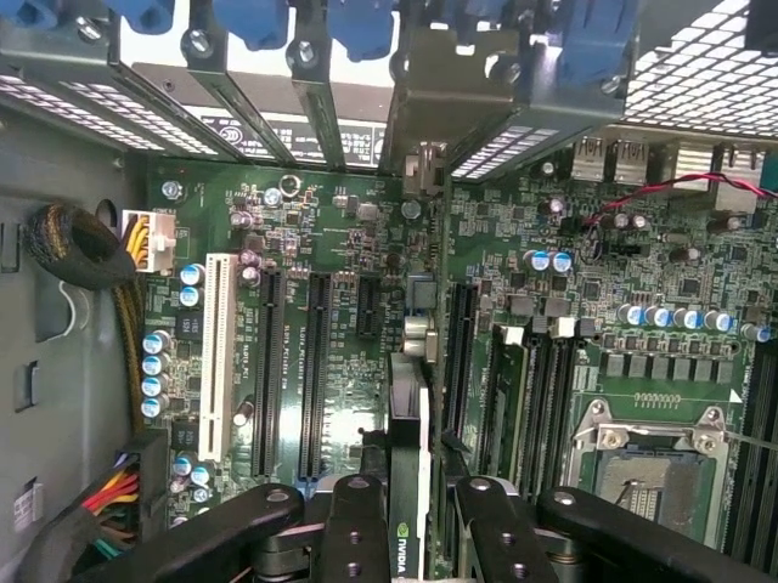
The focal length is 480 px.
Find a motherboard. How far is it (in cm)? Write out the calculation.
Location: (601, 340)
Opposite edges: (145, 341), (751, 366)
Size in the image = √((751 - 145)² + (366 - 341)²) = 607 px
Actual size ≈ 27.1 cm
Depth = focal length × actual size / size in the image = 480 × 27.1 / 607 = 21.4 cm
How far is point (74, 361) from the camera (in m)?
0.17
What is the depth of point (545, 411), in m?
0.21
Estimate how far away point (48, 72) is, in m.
0.10
